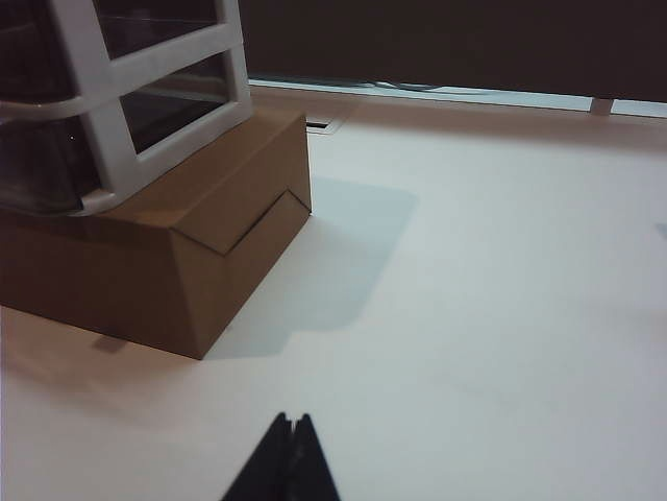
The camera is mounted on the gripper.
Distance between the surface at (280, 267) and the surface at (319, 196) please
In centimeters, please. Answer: Close to 10.8 centimeters.
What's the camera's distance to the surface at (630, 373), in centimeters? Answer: Roughly 26.4 centimeters from the viewpoint.
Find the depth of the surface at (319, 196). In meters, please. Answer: 0.432 meters, roughly.
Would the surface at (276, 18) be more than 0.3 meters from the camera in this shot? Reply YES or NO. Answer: YES.
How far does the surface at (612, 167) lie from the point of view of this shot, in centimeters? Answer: The depth is 46.8 centimeters.
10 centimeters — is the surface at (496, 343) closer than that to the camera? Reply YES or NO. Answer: NO.
